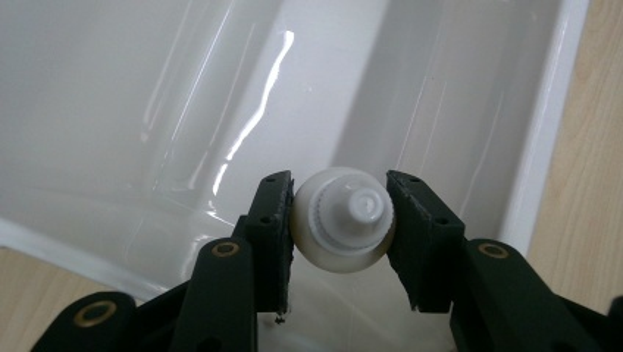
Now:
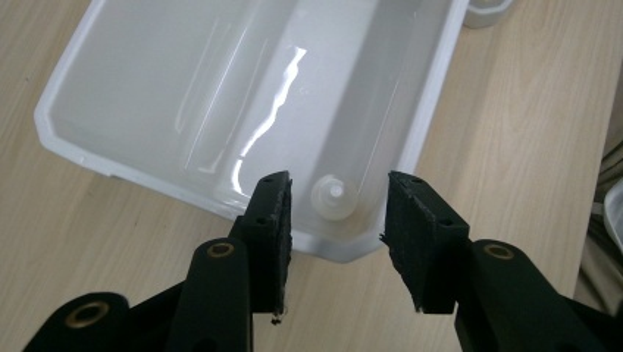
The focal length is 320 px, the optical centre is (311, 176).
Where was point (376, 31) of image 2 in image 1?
[397, 14]
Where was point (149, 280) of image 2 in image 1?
hidden
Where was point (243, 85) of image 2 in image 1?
[227, 81]
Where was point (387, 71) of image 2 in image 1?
[410, 64]
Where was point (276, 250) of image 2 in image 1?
on the gripper
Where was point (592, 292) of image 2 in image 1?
out of view
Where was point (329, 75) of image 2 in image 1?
[338, 69]
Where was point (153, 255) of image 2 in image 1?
hidden
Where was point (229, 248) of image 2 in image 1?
on the gripper
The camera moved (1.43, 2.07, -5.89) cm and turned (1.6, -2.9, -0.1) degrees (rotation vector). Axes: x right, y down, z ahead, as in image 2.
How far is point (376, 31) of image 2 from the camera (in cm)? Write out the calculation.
In image 1: (397, 14)
Lens distortion: small
Without the rotation = (397, 14) rotated by (-1.6, 2.9, 0.1) degrees = (414, 23)
Disparity in x = 414 − 376 = 38 px
Pixels from centre = 414 − 311 = 103 px
Depth = (focal length × move right − pixels from centre × move ahead) ÷ disparity = (320 × 1.43 − 103 × (-5.89)) ÷ 38 = (457.6 − (-606.67)) ÷ 38 = 1064.27 ÷ 38 = 28.0 cm
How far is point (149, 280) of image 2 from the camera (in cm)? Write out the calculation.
In image 1: hidden, so can't triangulate
Estimated depth ≈ 26.2 cm
